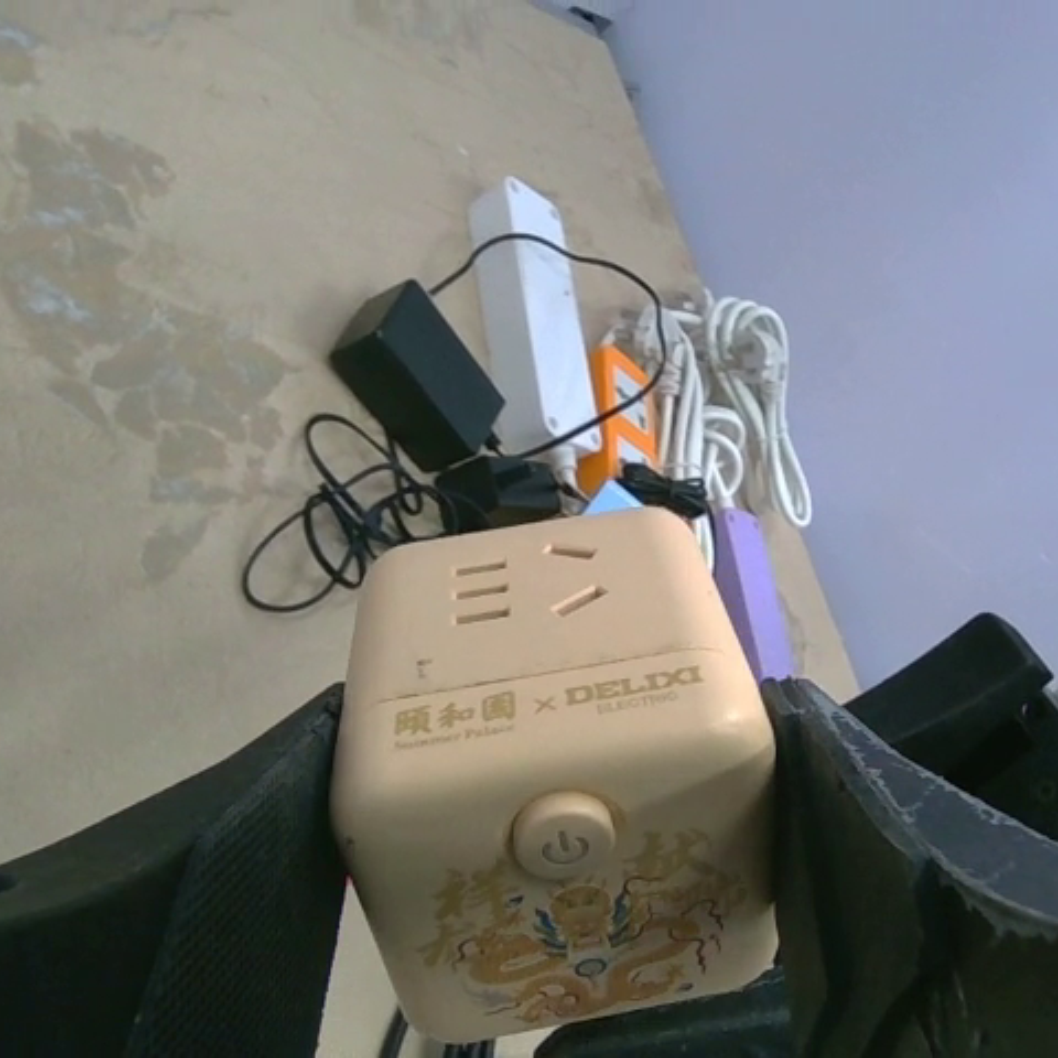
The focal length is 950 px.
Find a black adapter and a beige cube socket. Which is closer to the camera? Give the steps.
Black adapter: pixel (426, 391), depth ≈ 40.3 cm
Beige cube socket: pixel (556, 732), depth ≈ 11.4 cm
Comparison: 11.4 < 40.3
Closer: beige cube socket
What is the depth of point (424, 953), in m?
0.122
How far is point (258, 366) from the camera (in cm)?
37.3
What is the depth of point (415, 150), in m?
0.511
